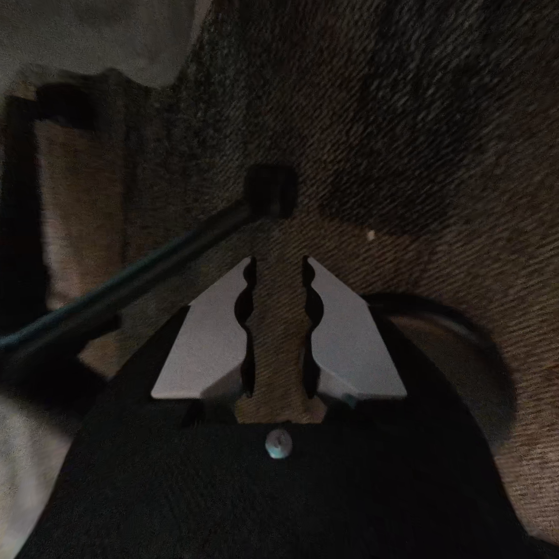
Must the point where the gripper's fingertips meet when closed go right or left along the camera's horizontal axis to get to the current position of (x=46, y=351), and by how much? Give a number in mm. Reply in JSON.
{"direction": "left", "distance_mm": 243}

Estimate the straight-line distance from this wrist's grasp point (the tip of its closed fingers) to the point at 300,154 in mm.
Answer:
195

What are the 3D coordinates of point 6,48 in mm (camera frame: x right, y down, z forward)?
(-228, -193, 196)

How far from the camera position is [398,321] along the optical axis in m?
0.264

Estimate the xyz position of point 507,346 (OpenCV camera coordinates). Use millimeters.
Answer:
(245, 72, 252)

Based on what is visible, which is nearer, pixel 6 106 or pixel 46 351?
pixel 46 351

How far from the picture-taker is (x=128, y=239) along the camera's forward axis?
438 millimetres

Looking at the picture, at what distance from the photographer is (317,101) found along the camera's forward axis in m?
0.266

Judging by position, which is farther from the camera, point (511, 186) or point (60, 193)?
point (60, 193)

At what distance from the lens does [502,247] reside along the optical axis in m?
0.234

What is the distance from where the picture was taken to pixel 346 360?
7.2cm

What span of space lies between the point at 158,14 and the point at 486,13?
0.311 m

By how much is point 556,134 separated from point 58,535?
0.362 m

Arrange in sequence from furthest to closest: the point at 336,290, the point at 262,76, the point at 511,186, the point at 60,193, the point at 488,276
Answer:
the point at 60,193
the point at 262,76
the point at 488,276
the point at 511,186
the point at 336,290

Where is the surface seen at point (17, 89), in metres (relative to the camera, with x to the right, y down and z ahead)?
(-0.450, -0.326, 0.403)

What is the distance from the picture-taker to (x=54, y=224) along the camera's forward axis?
51.5 centimetres

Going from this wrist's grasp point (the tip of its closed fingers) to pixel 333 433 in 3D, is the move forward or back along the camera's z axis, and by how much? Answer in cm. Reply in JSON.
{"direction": "back", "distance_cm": 10.2}

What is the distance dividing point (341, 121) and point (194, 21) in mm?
231

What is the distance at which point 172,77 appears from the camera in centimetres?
31.6

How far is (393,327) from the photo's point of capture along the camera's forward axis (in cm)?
8.4

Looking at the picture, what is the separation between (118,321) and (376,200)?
46.1 centimetres

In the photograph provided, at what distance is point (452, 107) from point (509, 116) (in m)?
0.047

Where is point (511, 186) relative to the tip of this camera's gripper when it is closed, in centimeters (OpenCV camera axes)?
(21.9, -7.3, 6.8)

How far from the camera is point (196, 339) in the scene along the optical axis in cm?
7.8

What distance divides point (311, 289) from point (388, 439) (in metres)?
0.063

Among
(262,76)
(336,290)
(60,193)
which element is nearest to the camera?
(336,290)

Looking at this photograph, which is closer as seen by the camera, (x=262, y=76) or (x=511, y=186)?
(x=511, y=186)
